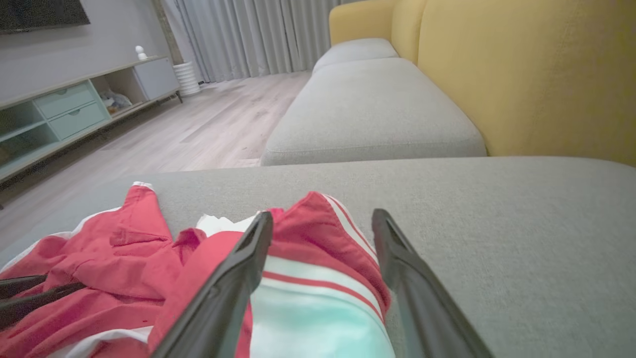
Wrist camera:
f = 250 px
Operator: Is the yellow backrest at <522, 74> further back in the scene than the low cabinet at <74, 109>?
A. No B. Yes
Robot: A
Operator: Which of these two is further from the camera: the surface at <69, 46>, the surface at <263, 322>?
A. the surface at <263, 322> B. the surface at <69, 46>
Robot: B
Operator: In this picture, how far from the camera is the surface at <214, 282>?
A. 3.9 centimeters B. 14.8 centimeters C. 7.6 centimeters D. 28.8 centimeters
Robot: C
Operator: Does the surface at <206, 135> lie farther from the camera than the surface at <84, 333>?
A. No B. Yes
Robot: B
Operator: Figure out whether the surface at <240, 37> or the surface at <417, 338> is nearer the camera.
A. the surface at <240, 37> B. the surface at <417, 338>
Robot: B
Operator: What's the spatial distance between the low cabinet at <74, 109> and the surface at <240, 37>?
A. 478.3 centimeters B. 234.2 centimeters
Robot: B
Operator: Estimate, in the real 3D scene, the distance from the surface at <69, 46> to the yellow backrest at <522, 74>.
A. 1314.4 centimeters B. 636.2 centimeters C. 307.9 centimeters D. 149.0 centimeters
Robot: C
